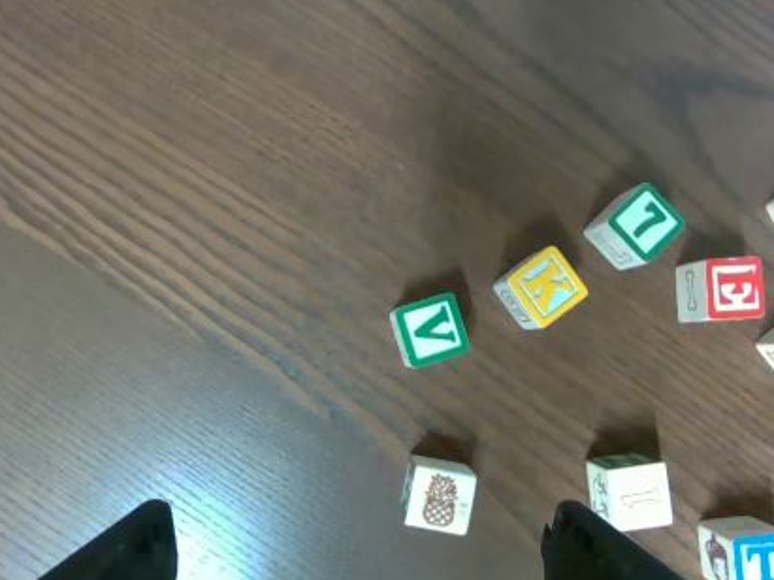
Query: In a Cartesian frame with y pointing up over the image, would subtracting the y of the pineapple-picture cube at (x=441, y=481) from the y of the yellow cube at (x=543, y=290) give a positive or negative number?
Result: positive
Query: If the camera had to face away from the yellow cube at (x=543, y=290), which way would it rotate, left or right?
Result: left
